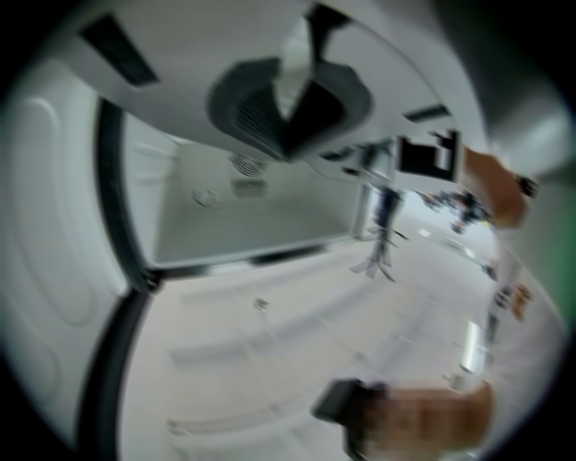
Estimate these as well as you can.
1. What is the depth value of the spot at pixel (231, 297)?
approximately 3.45m
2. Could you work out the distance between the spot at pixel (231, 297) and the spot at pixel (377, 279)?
approximately 4.76m
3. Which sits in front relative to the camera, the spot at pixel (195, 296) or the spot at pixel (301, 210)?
the spot at pixel (301, 210)
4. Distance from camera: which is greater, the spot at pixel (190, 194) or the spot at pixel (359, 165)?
the spot at pixel (190, 194)
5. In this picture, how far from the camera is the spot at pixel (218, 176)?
approximately 0.34m
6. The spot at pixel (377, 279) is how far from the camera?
approximately 4.10m
